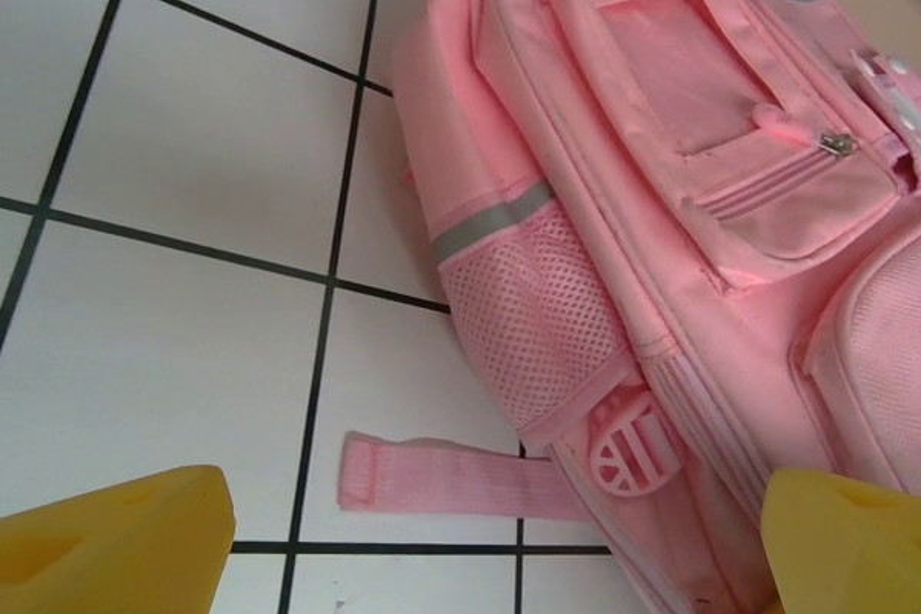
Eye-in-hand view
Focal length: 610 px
Prompt: State the lateral offset of the strap with respect to the gripper tips. Give it in metres.
Response: left 0.020 metres

Prompt: I need the distance from the fingertips to the grey reflective strip. Give it in metres.
Response: 0.137 metres

Prompt: How far does the hand have to reach forward to get level with the strap, in metres?
Response: 0.121 metres

